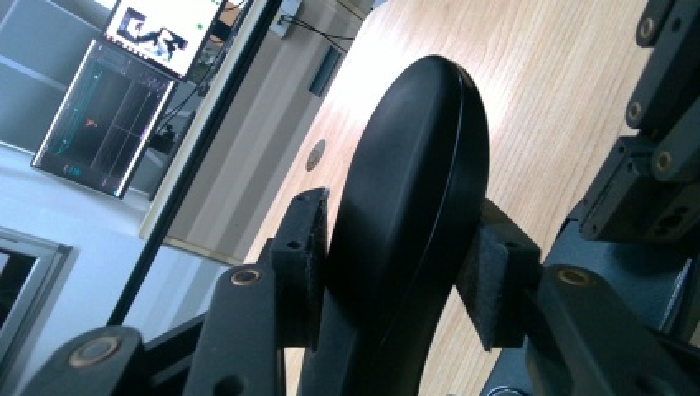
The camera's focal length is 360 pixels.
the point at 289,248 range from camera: 2.9 in
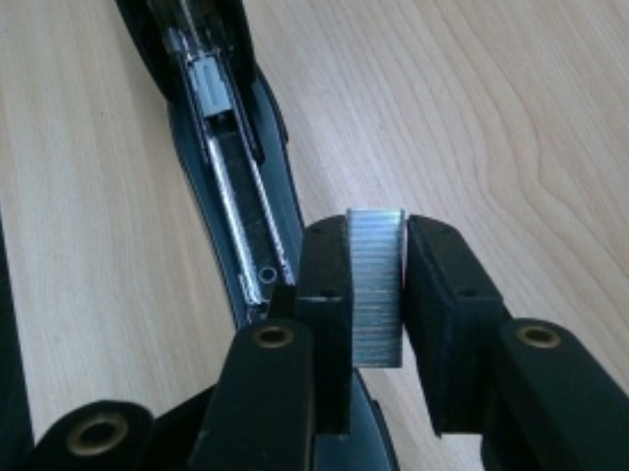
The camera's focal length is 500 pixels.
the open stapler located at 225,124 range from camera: 8.2 in
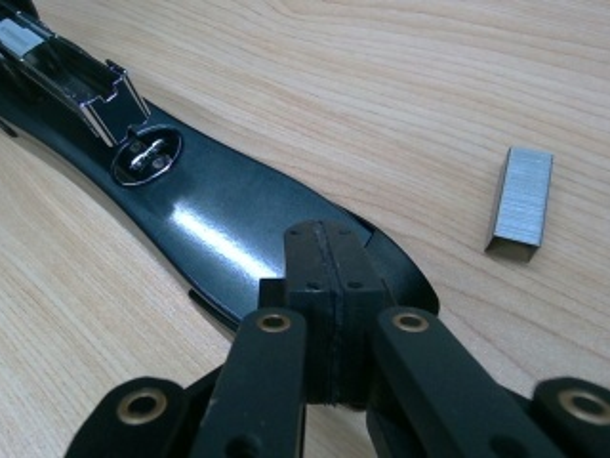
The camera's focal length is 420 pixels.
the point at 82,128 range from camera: 6.1 in
